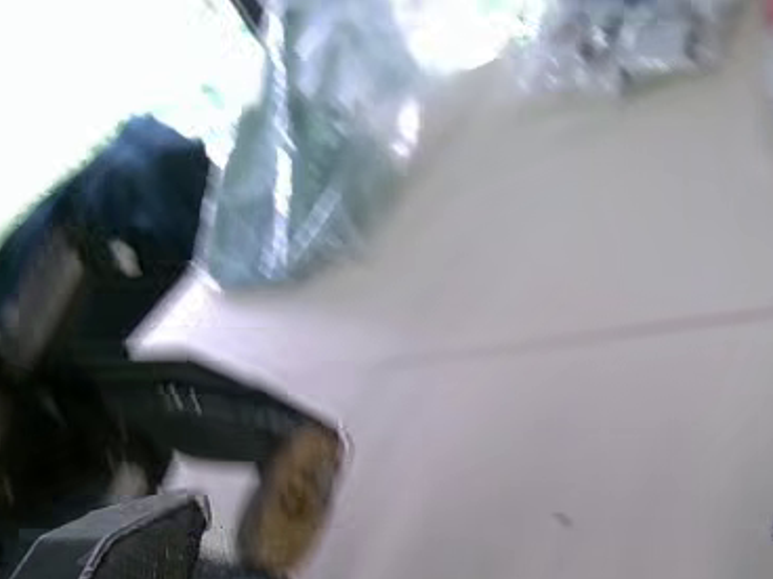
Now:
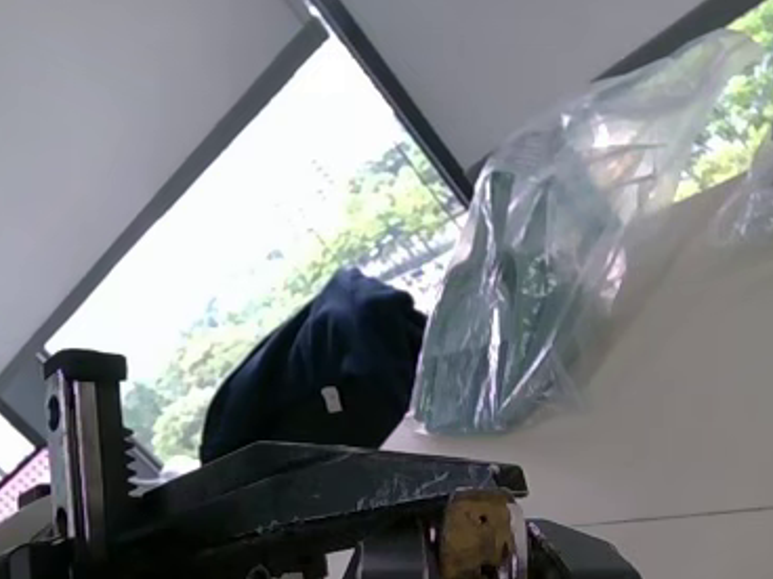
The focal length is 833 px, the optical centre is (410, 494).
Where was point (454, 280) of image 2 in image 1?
[247, 125]
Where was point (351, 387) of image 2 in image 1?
[148, 244]
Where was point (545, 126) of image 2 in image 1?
out of view
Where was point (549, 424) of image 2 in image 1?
[337, 277]
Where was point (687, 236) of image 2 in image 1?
[478, 94]
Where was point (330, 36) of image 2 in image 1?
out of view
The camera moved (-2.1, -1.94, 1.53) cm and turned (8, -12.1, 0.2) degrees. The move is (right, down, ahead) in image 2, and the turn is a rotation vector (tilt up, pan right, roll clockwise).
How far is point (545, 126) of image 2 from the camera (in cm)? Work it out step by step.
In image 1: out of view, so can't triangulate
Depth ≈ 62.4 cm
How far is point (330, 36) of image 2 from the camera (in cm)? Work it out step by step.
In image 1: out of view, so can't triangulate
Depth ≈ 93.6 cm
